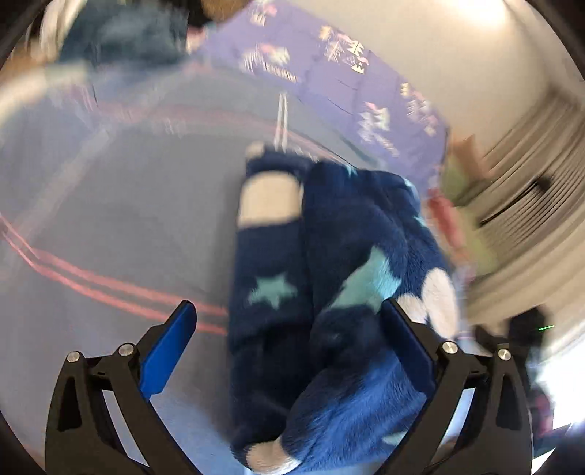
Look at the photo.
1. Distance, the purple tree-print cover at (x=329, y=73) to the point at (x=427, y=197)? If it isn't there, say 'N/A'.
about 730 millimeters
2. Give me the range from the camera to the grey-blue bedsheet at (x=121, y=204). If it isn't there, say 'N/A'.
about 191 millimeters
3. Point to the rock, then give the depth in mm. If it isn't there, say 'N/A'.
N/A
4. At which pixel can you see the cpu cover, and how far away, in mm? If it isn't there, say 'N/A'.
N/A
